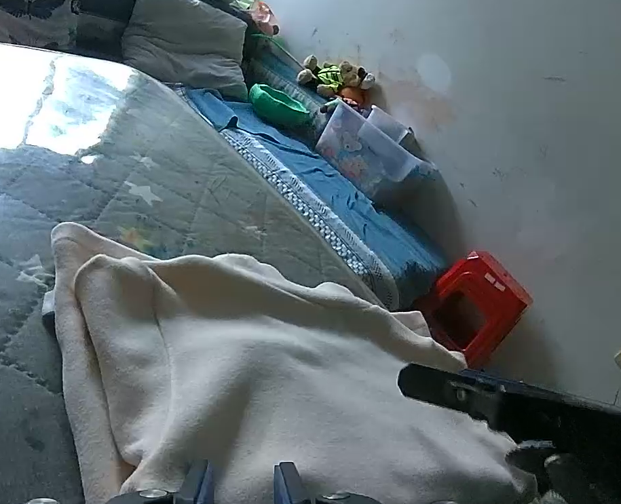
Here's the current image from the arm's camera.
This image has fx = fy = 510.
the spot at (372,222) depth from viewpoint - 175.8 cm
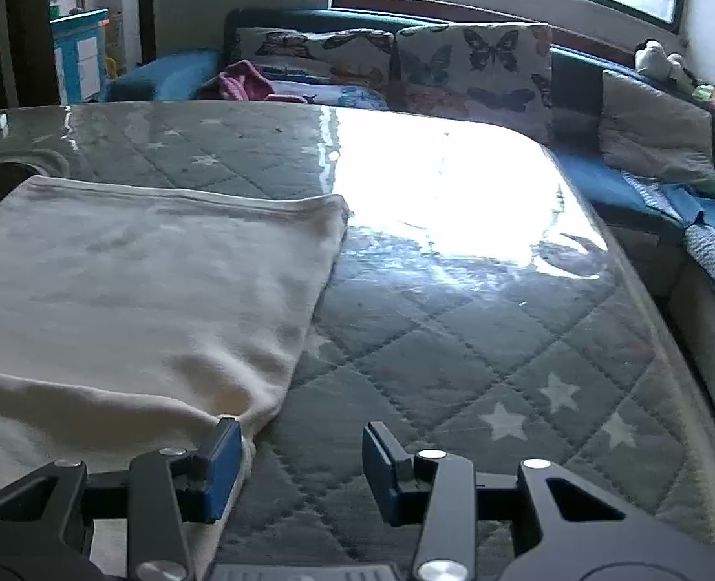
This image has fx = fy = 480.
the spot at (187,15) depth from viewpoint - 176.0 cm
